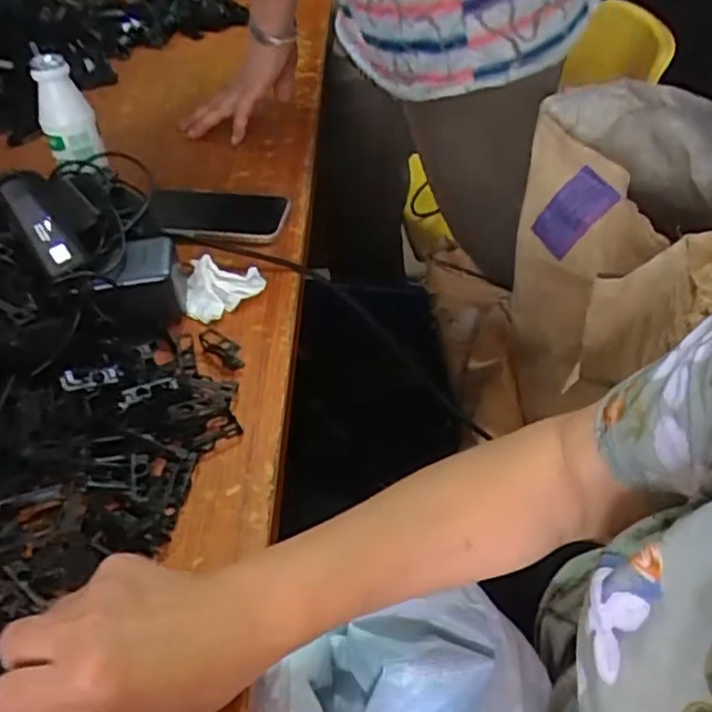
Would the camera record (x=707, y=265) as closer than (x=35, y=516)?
No

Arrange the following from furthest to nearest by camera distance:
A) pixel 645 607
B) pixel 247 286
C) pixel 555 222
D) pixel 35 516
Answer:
pixel 555 222 → pixel 247 286 → pixel 35 516 → pixel 645 607

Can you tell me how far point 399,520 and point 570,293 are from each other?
44.3 cm

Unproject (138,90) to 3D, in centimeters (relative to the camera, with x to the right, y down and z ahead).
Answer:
(-29.1, -35.7, 90.2)

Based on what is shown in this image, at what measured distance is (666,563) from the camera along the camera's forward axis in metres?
0.26

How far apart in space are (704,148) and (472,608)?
0.59m

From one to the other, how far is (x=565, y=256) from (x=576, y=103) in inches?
6.63

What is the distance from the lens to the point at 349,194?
1.16 metres

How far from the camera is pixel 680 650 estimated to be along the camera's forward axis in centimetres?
25.3

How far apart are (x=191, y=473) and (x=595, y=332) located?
33.8cm

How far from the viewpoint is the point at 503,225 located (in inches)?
44.61

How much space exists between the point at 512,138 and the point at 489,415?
0.37 metres

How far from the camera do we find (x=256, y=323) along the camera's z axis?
0.56m

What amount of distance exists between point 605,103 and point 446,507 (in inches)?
22.00

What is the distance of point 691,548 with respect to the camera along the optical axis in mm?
255

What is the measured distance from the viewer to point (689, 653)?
249 mm

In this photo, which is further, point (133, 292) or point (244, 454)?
point (133, 292)

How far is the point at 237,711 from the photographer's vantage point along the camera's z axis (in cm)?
34.1

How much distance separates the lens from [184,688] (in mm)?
313

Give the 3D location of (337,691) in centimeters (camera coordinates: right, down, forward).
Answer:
(-1.4, 25.2, 50.7)

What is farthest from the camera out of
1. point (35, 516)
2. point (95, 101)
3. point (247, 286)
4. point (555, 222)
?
point (95, 101)

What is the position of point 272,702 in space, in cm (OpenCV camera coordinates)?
(-4.9, 20.5, 40.0)

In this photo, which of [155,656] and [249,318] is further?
[249,318]
